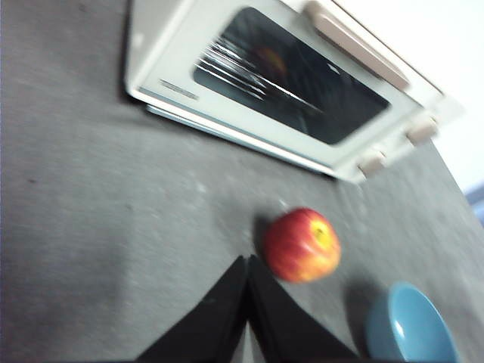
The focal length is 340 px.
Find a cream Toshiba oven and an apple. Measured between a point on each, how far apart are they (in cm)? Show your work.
Cream Toshiba oven: pixel (311, 57), depth ≈ 32.8 cm
Apple: pixel (301, 243), depth ≈ 32.9 cm
Gap in the image plane ≈ 17.9 cm
Depth gap = 32.9 - 32.8 = 0.1 cm
Total distance = √(gap in the image plane² + depth gap²) = √(17.9² + 0.1²) = 17.9 cm
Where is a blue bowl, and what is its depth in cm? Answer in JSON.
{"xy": [407, 329], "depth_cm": 43.3}
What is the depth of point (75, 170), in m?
0.285
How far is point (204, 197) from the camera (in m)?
0.360
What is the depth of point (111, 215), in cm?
28.4
